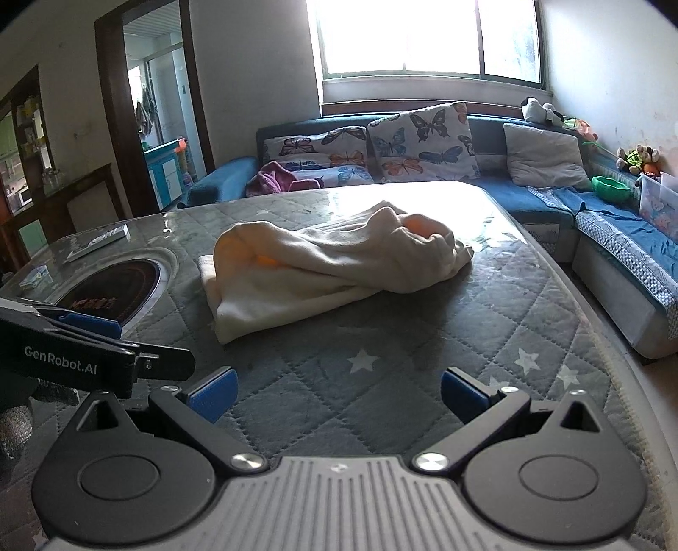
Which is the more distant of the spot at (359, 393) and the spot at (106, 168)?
spot at (106, 168)

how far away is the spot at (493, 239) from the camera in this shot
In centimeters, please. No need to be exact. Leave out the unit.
37

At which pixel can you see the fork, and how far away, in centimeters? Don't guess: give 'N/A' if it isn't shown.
N/A

